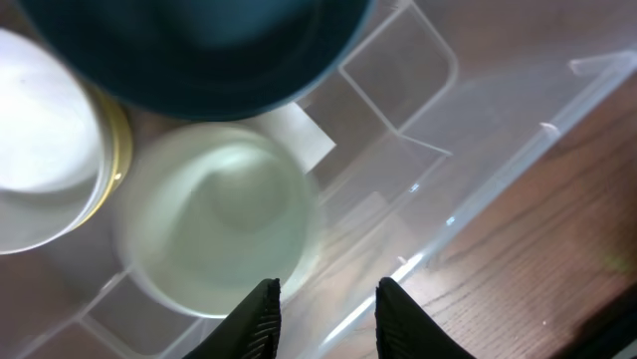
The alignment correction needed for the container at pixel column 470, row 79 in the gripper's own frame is 4.8in to the right and 1.2in up.
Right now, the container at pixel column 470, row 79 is 9.2in from the gripper tips.
